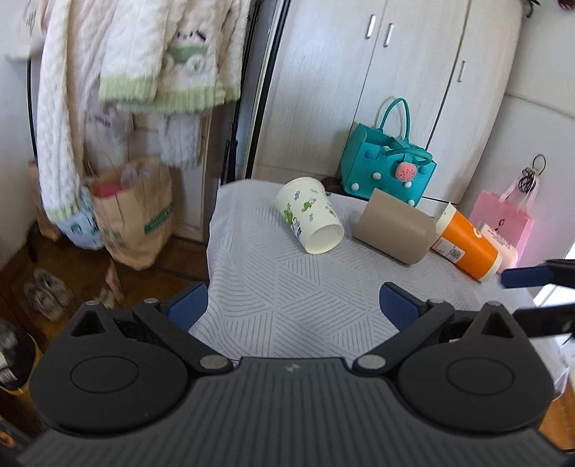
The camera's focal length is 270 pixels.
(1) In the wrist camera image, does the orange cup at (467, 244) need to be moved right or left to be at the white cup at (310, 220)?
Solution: left
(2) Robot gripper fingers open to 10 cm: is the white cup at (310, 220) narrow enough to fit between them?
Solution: yes
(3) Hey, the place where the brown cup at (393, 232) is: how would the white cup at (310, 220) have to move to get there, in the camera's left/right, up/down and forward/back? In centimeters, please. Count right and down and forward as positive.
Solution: [11.0, 1.6, 2.3]
